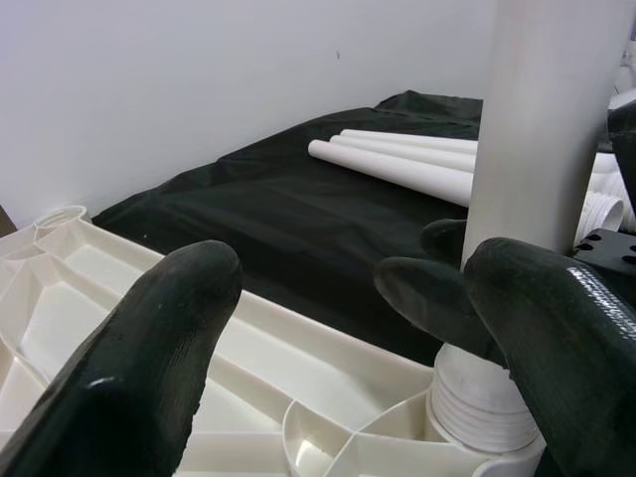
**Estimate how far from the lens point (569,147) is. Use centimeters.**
12.8 cm

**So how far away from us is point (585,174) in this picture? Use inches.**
5.3 in

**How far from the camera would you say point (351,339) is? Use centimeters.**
25.2 cm

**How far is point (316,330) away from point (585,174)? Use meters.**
0.180 m

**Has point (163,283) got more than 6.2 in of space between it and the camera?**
no

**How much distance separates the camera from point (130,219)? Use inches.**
18.2 in

